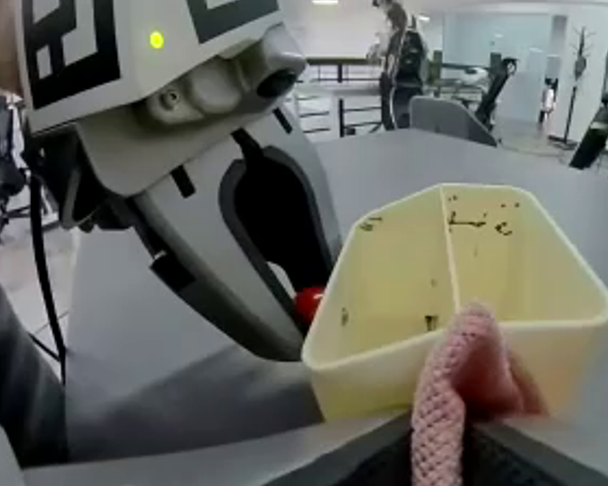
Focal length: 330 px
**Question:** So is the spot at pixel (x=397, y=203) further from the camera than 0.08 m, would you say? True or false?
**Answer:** True

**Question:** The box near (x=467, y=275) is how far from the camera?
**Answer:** Close to 18.5 cm.

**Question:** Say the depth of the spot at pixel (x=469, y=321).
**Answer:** The spot at pixel (x=469, y=321) sits about 8.7 cm away.

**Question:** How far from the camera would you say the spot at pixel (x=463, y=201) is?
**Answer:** I'd say 17.7 cm.

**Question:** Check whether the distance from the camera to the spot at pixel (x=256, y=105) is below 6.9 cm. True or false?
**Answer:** False

